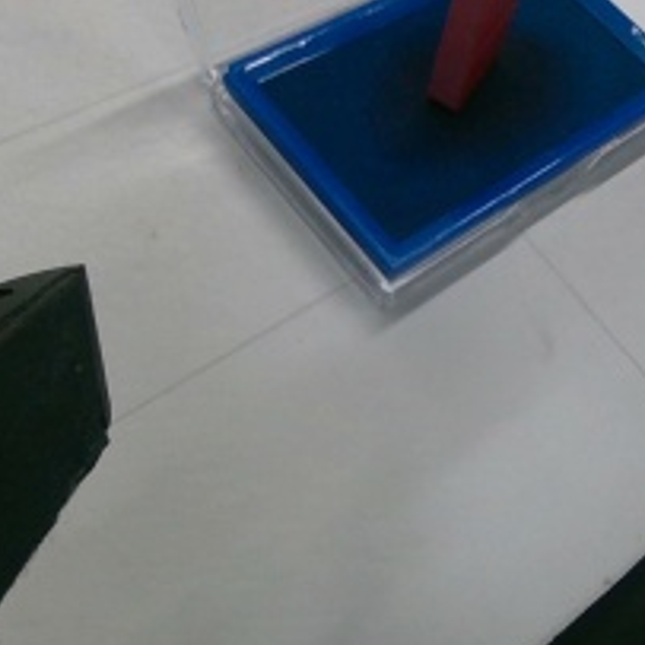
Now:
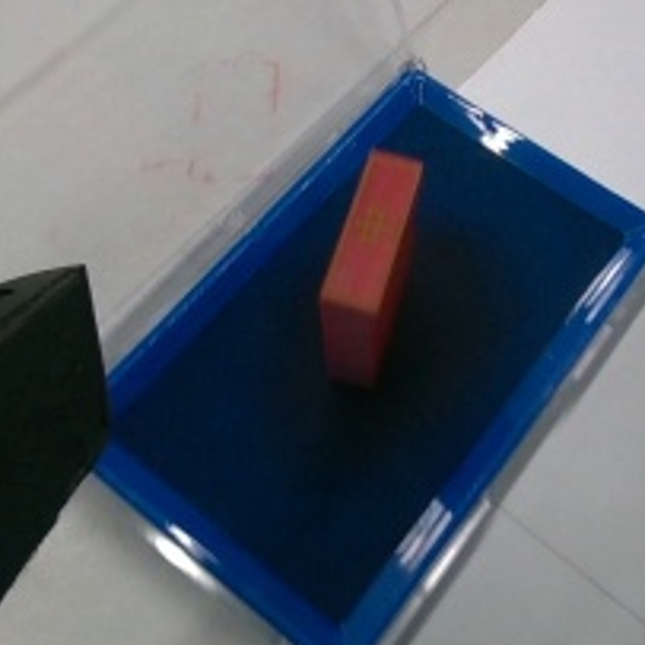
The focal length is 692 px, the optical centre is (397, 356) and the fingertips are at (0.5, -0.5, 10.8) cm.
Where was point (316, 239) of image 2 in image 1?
[437, 16]
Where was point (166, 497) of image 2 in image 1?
[290, 132]
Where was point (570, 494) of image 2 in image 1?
[578, 240]
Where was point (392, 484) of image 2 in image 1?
[453, 173]
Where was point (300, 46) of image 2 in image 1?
out of view
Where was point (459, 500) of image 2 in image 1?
[500, 193]
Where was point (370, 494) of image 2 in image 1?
[437, 174]
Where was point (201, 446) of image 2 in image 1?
[323, 111]
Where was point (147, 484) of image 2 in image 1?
[279, 122]
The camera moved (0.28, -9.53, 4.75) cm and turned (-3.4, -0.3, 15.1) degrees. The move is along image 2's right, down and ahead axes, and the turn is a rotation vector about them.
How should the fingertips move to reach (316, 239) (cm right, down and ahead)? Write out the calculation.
In image 1: (437, 16)
Lens distortion: small
With the camera's turn undone = (437, 16) rotated by (3.4, 0.3, -15.1) degrees = (344, -35)
Shift in y = -35 − 239 = -274 px
Pixels from centre = -35 − 356 = -391 px
Depth = (focal length × move down − pixels from centre × move ahead) ÷ shift = (692 × (-9.53) − (-391) × 4.75) ÷ (-274) = (-6594.76 − (-1857.25)) ÷ (-274) = -4737.51 ÷ (-274) = 17.3 cm
Right of the camera = (x − centre x) × depth ÷ focal length = (316 − 397) × 17.3 ÷ 692 = -2.0 cm
Down from the camera = (y − centre y) × depth ÷ focal length = (239 − 356) × 17.3 ÷ 692 = -2.9 cm
From the fingertips = (right, down, depth) − fingertips = (-2.0, -2.9, 17.3) − (0.5, -0.5, 10.8) = (-2.5, -2.4, 6.5) cm
Between the fingers? no
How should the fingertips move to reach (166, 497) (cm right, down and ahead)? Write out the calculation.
In image 1: (290, 132)
Lens distortion: small
With the camera's turn undone = (290, 132) rotated by (3.4, 0.3, -15.1) degrees = (230, 123)
Shift in y = 123 − 497 = -374 px
Pixels from centre = 123 − 356 = -233 px
Depth = (focal length × move down − pixels from centre × move ahead) ÷ shift = (692 × (-9.53) − (-233) × 4.75) ÷ (-374) = (-6594.76 − (-1106.75)) ÷ (-374) = -5488.01 ÷ (-374) = 14.7 cm
Right of the camera = (x − centre x) × depth ÷ focal length = (166 − 397) × 14.7 ÷ 692 = -4.9 cm
Down from the camera = (y − centre y) × depth ÷ focal length = (497 − 356) × 14.7 ÷ 692 = 3.0 cm
From the fingertips = (right, down, depth) − fingertips = (-4.9, 3.0, 14.7) − (0.5, -0.5, 10.8) = (-5.4, 3.5, 3.9) cm
Between the fingers? no
